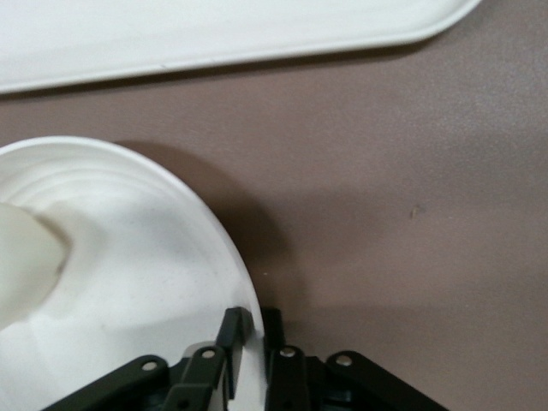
[INFO] distance camera to the surface at (139, 315): 6.8 inches
[INFO] depth to the bun near (26, 261): 6.9 inches
[INFO] the surface at (32, 143) or the surface at (518, 154) in front: The surface at (518, 154)
[INFO] measured depth of the surface at (314, 273): 6.0 inches
